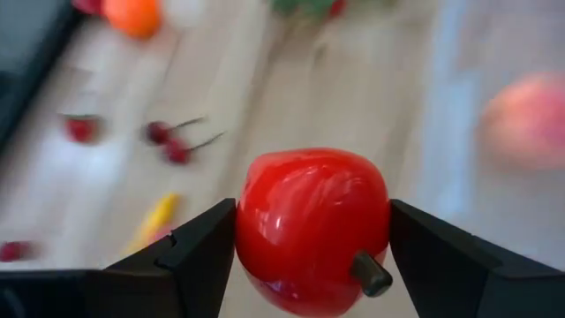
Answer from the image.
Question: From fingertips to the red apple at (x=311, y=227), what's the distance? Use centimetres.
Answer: 2.8 cm

